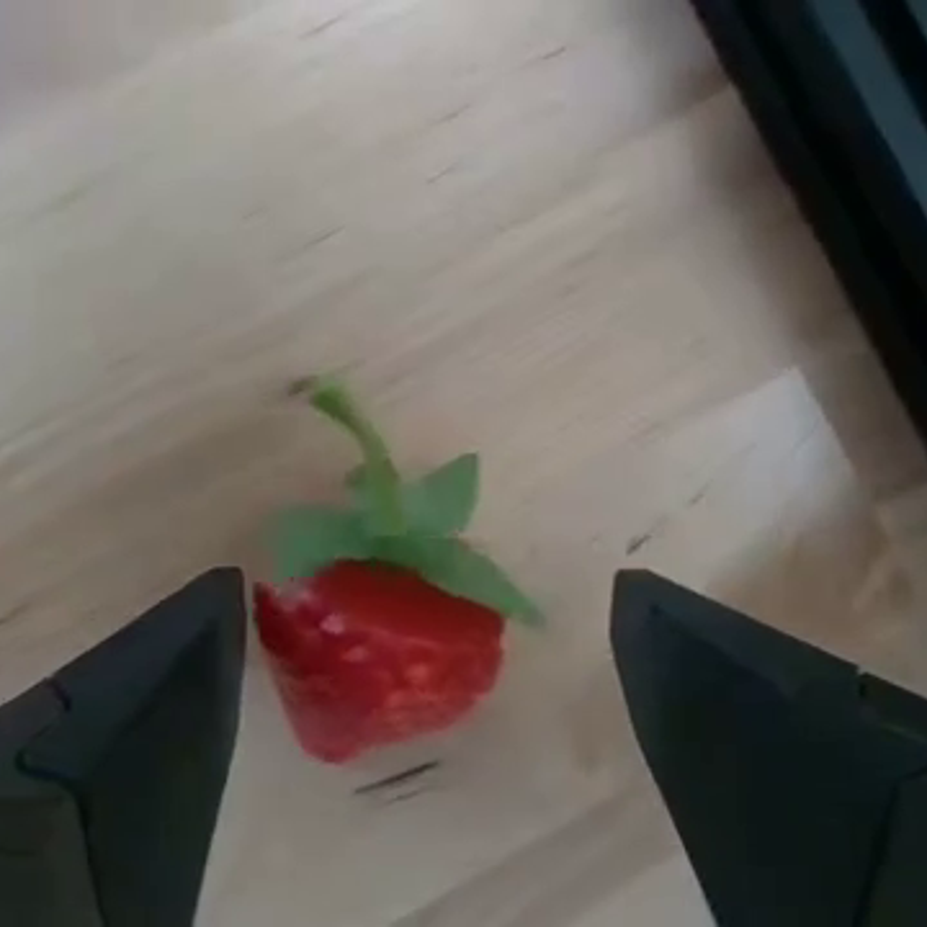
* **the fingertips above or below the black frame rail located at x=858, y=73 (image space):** below
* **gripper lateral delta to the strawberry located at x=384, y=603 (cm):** left: 0.9
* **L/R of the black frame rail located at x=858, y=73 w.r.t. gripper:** right
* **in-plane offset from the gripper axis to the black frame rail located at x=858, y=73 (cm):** right: 5.7 and up: 6.5
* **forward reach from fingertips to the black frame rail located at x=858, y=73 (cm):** 3.1
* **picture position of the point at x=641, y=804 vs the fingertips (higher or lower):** lower
